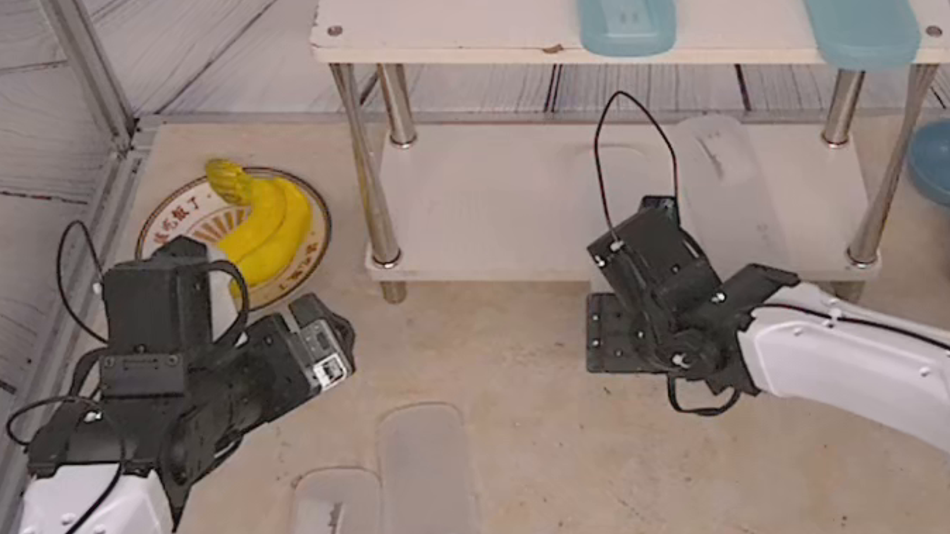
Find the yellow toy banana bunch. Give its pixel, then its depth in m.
(268, 228), 1.065 m
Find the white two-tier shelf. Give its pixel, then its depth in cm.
(482, 141), 112.7 cm
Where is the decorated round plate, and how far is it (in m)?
(190, 209), 1.145 m
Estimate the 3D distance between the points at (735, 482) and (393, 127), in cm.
49.4
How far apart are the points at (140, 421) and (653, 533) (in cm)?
48.8
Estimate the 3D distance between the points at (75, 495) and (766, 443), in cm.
61.8
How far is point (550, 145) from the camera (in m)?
1.121
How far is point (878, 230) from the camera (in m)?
0.992
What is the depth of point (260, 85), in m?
1.245
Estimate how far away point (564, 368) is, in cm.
102.6
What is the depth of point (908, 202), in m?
1.155
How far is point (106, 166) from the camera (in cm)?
126.0
